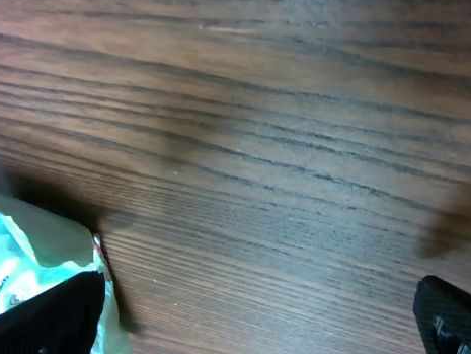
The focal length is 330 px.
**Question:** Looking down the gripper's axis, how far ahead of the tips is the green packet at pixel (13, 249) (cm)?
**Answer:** 2.1

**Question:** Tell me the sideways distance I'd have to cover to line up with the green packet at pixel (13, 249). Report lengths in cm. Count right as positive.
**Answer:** -8.7

